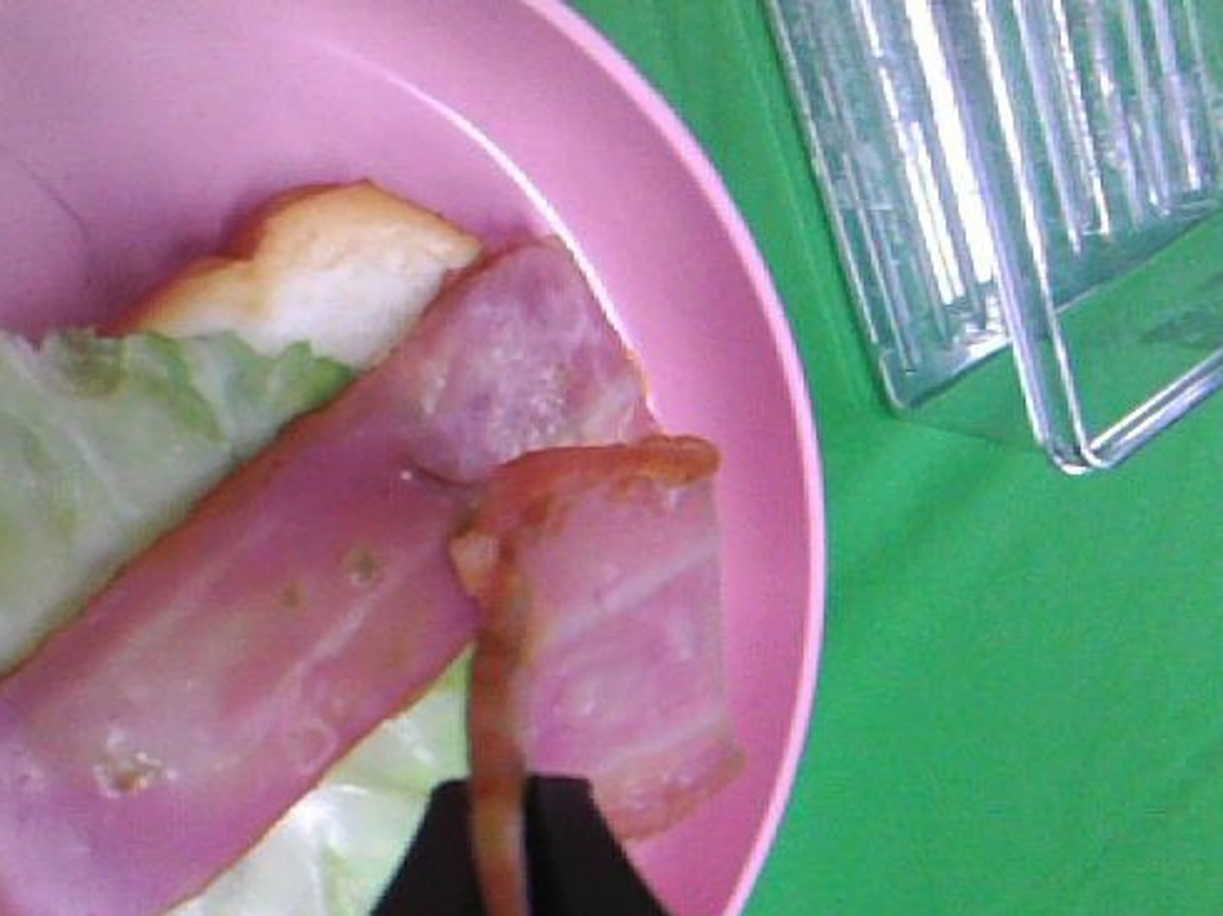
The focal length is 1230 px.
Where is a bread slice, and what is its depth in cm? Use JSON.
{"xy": [338, 263], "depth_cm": 17.8}
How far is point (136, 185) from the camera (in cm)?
17.9
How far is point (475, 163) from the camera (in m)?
0.195
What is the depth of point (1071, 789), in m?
0.314
